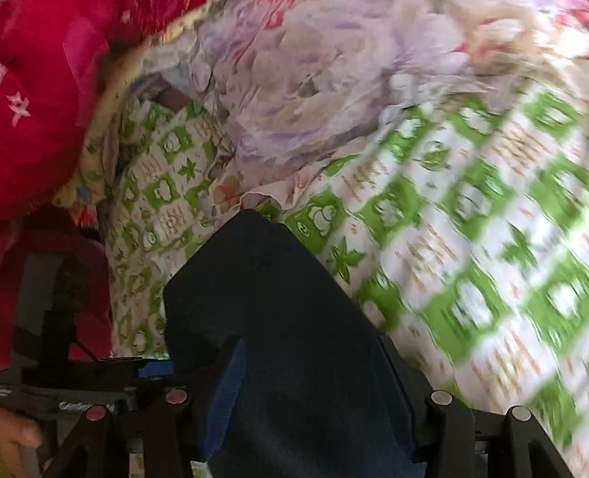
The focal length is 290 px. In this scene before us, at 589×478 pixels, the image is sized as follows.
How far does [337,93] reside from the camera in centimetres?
18.5

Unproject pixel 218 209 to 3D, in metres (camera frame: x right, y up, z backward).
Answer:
(-0.073, 0.029, -0.270)

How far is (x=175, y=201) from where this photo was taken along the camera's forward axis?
318 mm

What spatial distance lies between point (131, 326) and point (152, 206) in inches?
5.87

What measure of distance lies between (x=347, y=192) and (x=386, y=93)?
7.9 centimetres

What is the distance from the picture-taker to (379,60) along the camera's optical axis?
6.54 inches

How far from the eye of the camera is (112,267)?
1.251 ft

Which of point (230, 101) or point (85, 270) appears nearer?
point (85, 270)

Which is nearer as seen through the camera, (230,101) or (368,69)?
(368,69)

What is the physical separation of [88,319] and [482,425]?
0.484 m

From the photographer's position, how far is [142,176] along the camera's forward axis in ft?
1.076

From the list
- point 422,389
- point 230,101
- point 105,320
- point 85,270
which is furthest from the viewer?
point 105,320

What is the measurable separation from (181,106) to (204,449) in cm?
36.9

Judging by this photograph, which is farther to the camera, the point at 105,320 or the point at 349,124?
the point at 105,320

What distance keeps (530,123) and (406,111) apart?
0.093 metres

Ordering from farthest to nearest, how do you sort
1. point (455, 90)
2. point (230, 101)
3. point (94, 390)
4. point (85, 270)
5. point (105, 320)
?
1. point (105, 320)
2. point (230, 101)
3. point (85, 270)
4. point (455, 90)
5. point (94, 390)

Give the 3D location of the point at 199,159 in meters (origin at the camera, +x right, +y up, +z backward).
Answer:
(-0.112, 0.095, -0.317)

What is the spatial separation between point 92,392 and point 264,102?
22.6 cm

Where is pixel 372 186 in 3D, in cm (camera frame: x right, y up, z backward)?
(5.4, 3.7, -19.1)

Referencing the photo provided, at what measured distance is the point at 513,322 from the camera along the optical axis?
11.0cm

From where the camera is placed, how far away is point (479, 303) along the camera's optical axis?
0.125 metres

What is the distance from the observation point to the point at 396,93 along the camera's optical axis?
0.560 ft

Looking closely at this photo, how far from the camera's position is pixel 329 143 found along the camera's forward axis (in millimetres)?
207
